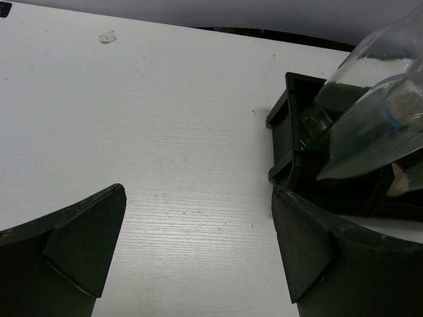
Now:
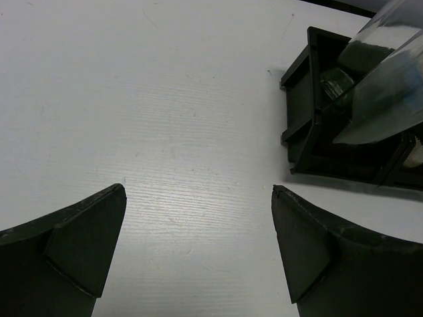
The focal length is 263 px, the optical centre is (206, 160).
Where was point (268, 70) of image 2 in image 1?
[253, 110]
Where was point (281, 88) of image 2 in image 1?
[267, 126]
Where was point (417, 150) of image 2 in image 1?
[400, 179]
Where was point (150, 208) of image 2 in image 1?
[144, 254]
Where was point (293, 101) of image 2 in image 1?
[277, 139]
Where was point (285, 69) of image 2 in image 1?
[269, 108]
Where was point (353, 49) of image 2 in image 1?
[328, 90]
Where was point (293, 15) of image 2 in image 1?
[274, 55]
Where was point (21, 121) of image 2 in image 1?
[23, 177]
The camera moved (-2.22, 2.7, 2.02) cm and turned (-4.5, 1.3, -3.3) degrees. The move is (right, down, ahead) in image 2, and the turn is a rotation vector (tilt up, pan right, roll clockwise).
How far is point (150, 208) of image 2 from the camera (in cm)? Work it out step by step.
Same point in image 1: (144, 254)
Lens distortion: small
With the camera's turn undone = (144, 254) rotated by (4.5, -1.3, 3.3) degrees = (135, 228)
Shift in y = 228 − 208 = 20 px
Pixels from centre = 228 − 160 = 68 px
Depth = (focal length × move down − pixels from centre × move ahead) / shift = (263 × 2.7 − 68 × 2.02) / 20 = (710.1 − 137.36) / 20 = 572.74 / 20 = 28.6 cm
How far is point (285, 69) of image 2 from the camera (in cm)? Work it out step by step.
Same point in image 1: (269, 108)
Lens distortion: small
With the camera's turn undone = (269, 108) rotated by (4.5, -1.3, 3.3) degrees = (267, 90)
Shift in y = 90 − 69 = 21 px
Pixels from centre = 90 − 160 = -70 px
Depth = (focal length × move down − pixels from centre × move ahead) / shift = (263 × 2.7 − (-70) × 2.02) / 21 = (710.1 − (-141.4)) / 21 = 851.5 / 21 = 40.5 cm
